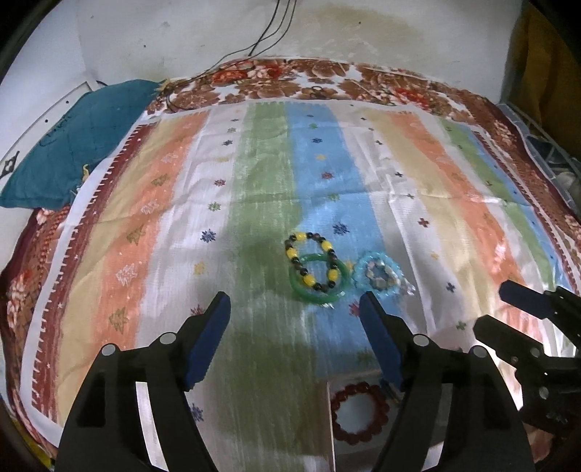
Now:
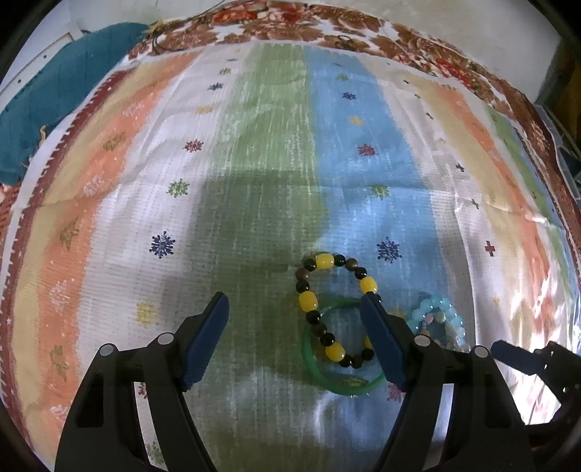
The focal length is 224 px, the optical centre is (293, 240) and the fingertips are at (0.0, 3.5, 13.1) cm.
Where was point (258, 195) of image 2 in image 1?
[262, 207]
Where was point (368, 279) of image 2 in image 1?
[326, 242]
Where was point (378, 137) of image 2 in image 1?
[335, 165]
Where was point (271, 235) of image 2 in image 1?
[270, 226]
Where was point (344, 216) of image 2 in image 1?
[311, 213]
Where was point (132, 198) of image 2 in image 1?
[185, 212]
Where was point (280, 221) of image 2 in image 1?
[275, 219]
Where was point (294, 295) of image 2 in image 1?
[285, 254]
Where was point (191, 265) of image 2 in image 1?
[227, 244]
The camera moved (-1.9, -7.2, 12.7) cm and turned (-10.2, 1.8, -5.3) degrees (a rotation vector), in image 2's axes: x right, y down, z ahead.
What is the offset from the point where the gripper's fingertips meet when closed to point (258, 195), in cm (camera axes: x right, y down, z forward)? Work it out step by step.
Same point in image 1: (262, 207)
Lens distortion: small
With the camera's turn undone = (262, 207) rotated by (10.2, -1.8, 5.3) degrees = (258, 161)
Shift in y = 161 - 195 = -34 px
Pixels from centre = 161 - 240 = -79 px
Depth = (focal length * move down - pixels from centre * move ahead) / shift = (224 * (-7.2) - (-79) * 12.7) / (-34) = (-1612.8 - (-1003.3)) / (-34) = -609.5 / (-34) = 17.9 cm
Right of the camera = (x - centre x) * depth / focal length = (258 - 293) * 17.9 / 224 = -2.8 cm
Down from the camera = (y - centre y) * depth / focal length = (195 - 240) * 17.9 / 224 = -3.6 cm
From the fingertips = (right, down, depth) - fingertips = (-2.8, -3.6, 17.9) - (0.0, 3.5, 13.1) = (-2.8, -7.1, 4.8) cm
Between the fingers? no
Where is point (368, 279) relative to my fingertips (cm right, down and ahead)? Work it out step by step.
Same point in image 1: (326, 242)
Lens distortion: small
With the camera's turn undone = (326, 242) rotated by (10.2, -1.8, 5.3) degrees = (321, 205)
Shift in y = 205 - 279 = -74 px
Pixels from centre = 205 - 240 = -35 px
Depth = (focal length * move down - pixels from centre * move ahead) / shift = (224 * (-7.2) - (-35) * 12.7) / (-74) = (-1612.8 - (-444.5)) / (-74) = -1168.3 / (-74) = 15.8 cm
Right of the camera ≈ 5.6 cm
Down from the camera ≈ 2.9 cm
From the fingertips = (right, down, depth) - fingertips = (5.6, 2.9, 15.8) - (0.0, 3.5, 13.1) = (5.6, -0.6, 2.7) cm
Between the fingers? no
